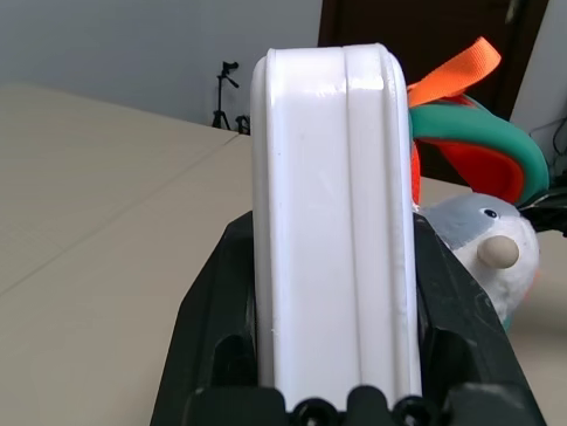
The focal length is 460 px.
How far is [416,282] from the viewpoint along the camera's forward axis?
3.47 inches

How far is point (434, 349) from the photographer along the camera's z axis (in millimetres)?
80

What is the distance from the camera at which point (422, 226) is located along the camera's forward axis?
0.10m

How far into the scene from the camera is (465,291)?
0.09 m

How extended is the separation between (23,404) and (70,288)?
0.13 meters

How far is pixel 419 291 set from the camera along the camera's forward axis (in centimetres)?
8.6

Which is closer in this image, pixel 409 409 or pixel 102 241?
pixel 409 409

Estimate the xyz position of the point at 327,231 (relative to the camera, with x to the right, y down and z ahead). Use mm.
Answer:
(8, 3, 83)

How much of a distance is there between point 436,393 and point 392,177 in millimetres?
39

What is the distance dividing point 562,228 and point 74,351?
1.261 feet

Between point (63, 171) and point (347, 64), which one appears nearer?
point (347, 64)

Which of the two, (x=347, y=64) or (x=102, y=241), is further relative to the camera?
(x=102, y=241)

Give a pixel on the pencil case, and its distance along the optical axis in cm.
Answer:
(333,215), 8.3 cm

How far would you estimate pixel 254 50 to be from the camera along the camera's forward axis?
2525 millimetres

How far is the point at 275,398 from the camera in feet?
0.21

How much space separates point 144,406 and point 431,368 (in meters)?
0.32

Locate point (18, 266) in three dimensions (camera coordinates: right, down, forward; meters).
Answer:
(-0.263, 0.053, 0.457)

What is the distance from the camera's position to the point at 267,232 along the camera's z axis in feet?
0.28
